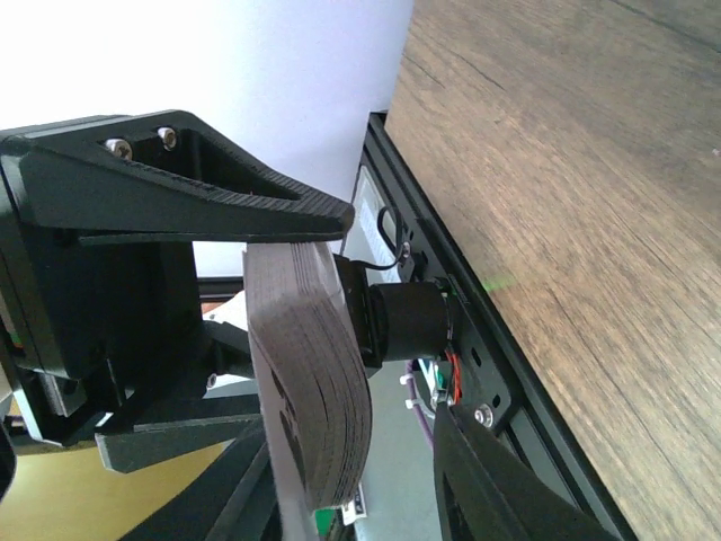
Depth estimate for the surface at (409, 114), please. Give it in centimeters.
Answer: ~44.0 cm
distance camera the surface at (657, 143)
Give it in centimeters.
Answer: ~19.1 cm
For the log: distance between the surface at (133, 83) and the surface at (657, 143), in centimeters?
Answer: ~48.3 cm
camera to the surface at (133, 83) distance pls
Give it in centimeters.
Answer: ~46.5 cm
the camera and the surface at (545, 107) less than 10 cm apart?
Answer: No
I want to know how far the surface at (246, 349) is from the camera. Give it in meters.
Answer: ~0.175 m
